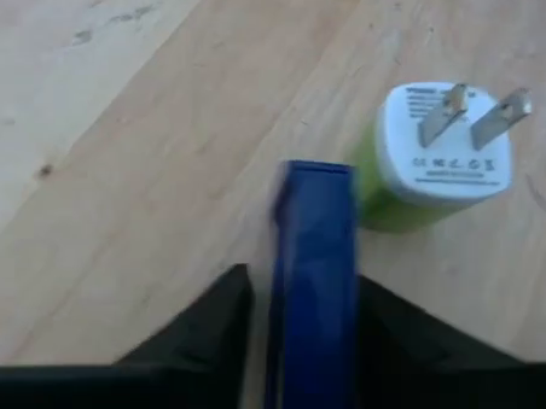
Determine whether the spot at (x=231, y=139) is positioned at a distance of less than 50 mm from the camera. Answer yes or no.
No.

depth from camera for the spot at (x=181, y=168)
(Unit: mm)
It's roughly 102 mm from the lens.

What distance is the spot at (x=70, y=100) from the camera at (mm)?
102 mm from the camera.

